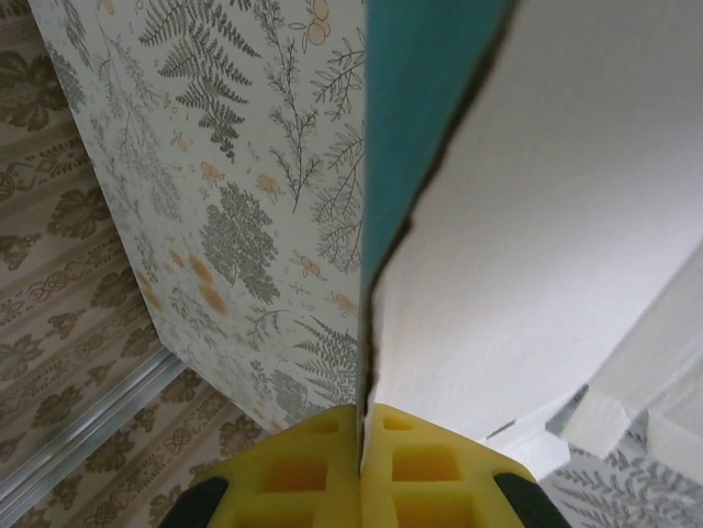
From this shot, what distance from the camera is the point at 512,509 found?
0.055 metres

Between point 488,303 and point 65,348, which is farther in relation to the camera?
point 65,348

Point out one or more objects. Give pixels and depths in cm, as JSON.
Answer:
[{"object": "thin sheet", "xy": [527, 220], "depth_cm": 15.2}]

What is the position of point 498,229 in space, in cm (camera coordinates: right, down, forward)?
(5.1, -1.2, 15.2)

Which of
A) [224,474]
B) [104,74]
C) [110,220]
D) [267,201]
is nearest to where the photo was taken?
[224,474]

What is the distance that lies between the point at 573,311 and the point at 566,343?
19mm

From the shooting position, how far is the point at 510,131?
0.141 m

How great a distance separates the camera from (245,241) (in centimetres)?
33.0

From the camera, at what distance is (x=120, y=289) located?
57.6 centimetres

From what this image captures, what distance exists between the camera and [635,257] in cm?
15.5

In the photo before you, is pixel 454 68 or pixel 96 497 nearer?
pixel 454 68

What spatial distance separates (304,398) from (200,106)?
0.315 metres

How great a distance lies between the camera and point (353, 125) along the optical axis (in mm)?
203

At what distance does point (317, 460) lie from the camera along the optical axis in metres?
0.070

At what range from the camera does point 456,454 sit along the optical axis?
0.069 metres

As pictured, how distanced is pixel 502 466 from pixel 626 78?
0.391 feet

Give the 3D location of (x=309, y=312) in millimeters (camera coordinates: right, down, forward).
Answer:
(-36, 39, 339)

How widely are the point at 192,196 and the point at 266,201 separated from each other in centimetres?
8.9
